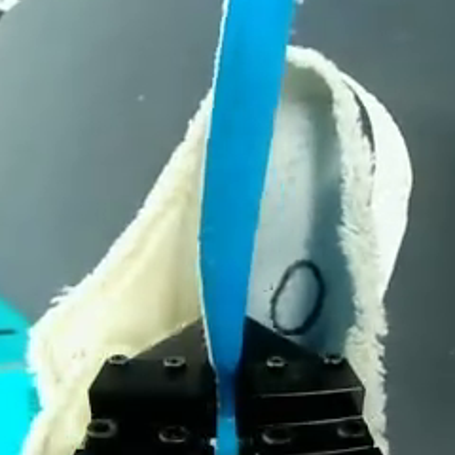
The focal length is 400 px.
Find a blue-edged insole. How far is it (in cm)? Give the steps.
Position in the image: (254, 76)
Edges: (211, 94), (279, 103)
Size in the image = √((279 - 211)² + (103 - 94)²) = 69 px
True size ≈ 1.1 cm
Depth = focal length · true size / size in the image = 400 · 1.1 / 69 = 6.4 cm
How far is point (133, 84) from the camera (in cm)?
25.8
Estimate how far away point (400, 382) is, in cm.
13.2
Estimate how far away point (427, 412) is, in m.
0.12
